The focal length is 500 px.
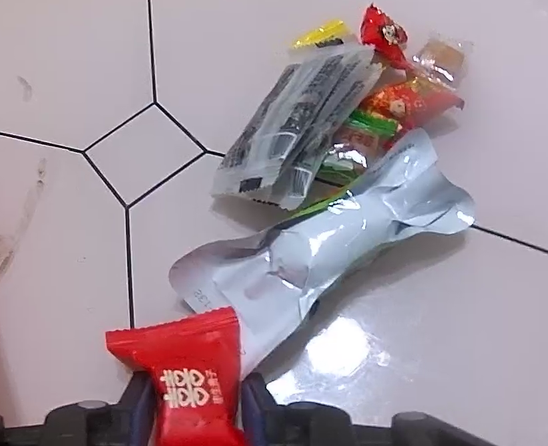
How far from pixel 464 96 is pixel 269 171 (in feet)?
0.407

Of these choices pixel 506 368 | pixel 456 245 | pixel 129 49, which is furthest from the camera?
pixel 129 49

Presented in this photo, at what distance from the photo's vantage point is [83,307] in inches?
7.58

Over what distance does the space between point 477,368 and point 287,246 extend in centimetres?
8.7

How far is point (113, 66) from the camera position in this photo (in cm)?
26.3

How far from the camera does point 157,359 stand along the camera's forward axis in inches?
5.75

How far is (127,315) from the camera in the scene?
190mm

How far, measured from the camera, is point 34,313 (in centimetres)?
19.2

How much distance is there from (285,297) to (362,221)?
0.038 metres

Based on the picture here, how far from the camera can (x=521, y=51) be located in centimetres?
25.4

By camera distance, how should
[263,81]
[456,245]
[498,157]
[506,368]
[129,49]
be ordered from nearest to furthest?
[506,368]
[456,245]
[498,157]
[263,81]
[129,49]

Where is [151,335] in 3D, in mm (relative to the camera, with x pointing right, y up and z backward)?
(-39, -36, -153)

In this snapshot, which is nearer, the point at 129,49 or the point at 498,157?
the point at 498,157

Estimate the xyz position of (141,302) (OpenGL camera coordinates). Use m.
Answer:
(-0.053, -0.032, -0.193)

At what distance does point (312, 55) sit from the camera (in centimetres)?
22.1

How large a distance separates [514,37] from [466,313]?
17.9 centimetres

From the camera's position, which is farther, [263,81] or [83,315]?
[263,81]

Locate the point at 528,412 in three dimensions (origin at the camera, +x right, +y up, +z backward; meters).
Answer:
(0.100, -0.069, -0.163)

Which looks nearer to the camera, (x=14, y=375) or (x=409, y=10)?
(x=14, y=375)

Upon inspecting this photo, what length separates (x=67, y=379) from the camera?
0.178 meters

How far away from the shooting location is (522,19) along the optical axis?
0.268m

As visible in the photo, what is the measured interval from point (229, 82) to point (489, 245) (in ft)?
0.486

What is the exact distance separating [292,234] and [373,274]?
0.133ft
